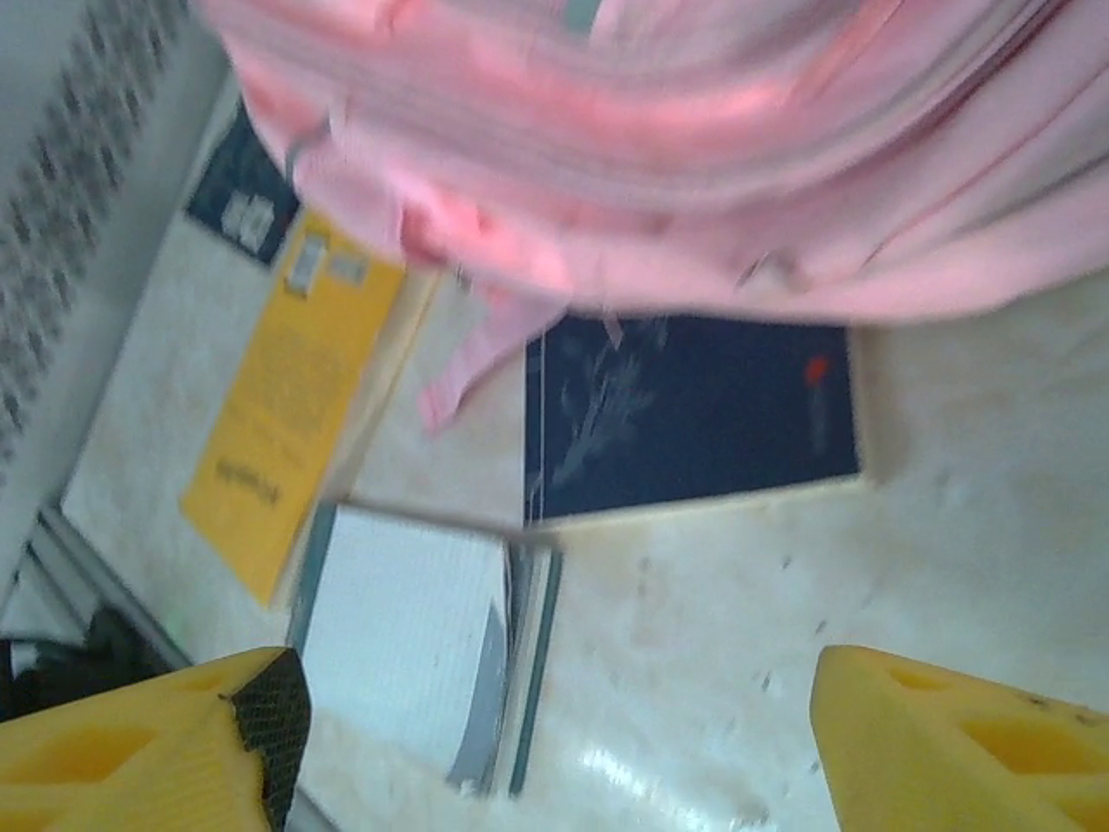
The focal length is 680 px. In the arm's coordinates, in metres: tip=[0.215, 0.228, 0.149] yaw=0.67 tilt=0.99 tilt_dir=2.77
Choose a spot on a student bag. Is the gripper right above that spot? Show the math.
Student bag: at (693, 139)
Where the gripper would land: (847, 677)
Offset right in the image ≈ 0.008 m, ignoring height (the point only appears left of the landing spot because of the viewpoint)
Offset up in the image ≈ 0.123 m
Image right, in the arm's axes = (cos(yaw), sin(yaw)) = (cos(0.67), sin(0.67)) = (0.784, 0.621)
Image up, in the arm's axes = (-sin(yaw), cos(yaw)) = (-0.621, 0.784)
Move = offset right * image right + offset up * image up = 0.008 * (0.784, 0.621) + 0.123 * (-0.621, 0.784) = (-0.070, 0.101) m
Goal = tip + move = (0.215, 0.228) + (-0.070, 0.101) = (0.145, 0.329) m
Length of the move = sqrt((-0.070)^2 + 0.101^2) = 0.123 m
Lined up (within 0.02 m)? 0.123 >= 0.02, so no
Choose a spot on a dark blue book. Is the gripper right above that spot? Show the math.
Dark blue book: at (693, 416)
Where the gripper would land: (847, 677)
Offset right in the image ≈ -0.035 m
Offset up in the image ≈ 0.084 m
Image right, in the arm's axes = (cos(yaw), sin(yaw)) = (cos(0.67), sin(0.67)) = (0.784, 0.621)
Image up, in the arm's axes = (-sin(yaw), cos(yaw)) = (-0.621, 0.784)
Move = offset right * image right + offset up * image up = -0.035 * (0.784, 0.621) + 0.084 * (-0.621, 0.784) = (-0.080, 0.044) m
Goal = tip + move = (0.215, 0.228) + (-0.080, 0.044) = (0.135, 0.272) m
Length of the move = sqrt((-0.080)^2 + 0.044^2) = 0.091 m
Lined up (within 0.02 m)? 0.091 >= 0.02, so no
